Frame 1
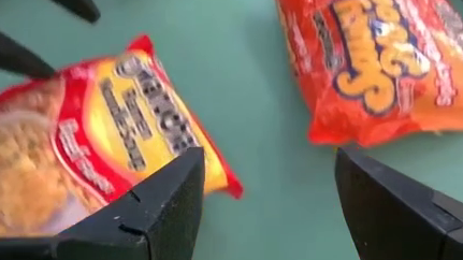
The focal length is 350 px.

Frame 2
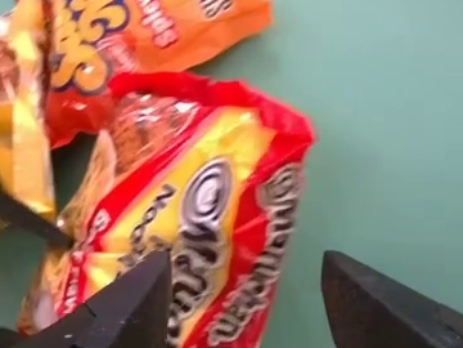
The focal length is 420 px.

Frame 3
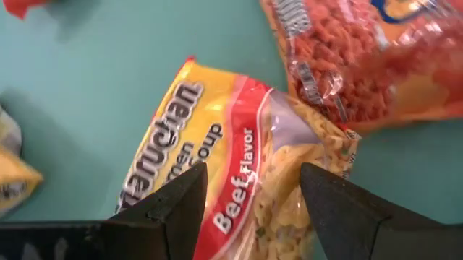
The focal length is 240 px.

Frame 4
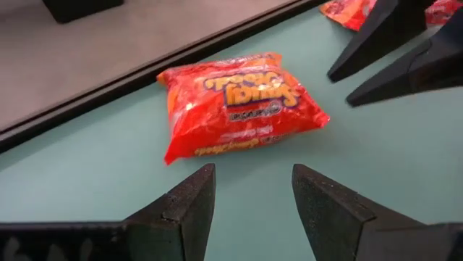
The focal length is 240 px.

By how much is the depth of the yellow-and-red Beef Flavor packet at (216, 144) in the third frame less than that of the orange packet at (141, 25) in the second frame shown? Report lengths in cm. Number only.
9.1
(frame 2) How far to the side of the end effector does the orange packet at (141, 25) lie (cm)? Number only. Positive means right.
-4.6
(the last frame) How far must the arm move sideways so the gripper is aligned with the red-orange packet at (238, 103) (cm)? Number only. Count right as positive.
-0.5
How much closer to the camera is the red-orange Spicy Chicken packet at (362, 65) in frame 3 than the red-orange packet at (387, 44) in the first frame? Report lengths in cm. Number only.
10.0
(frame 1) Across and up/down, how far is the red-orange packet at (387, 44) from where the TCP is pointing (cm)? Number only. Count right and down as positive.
(+6.9, -2.0)
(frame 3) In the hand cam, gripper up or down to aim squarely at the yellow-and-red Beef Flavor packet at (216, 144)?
up
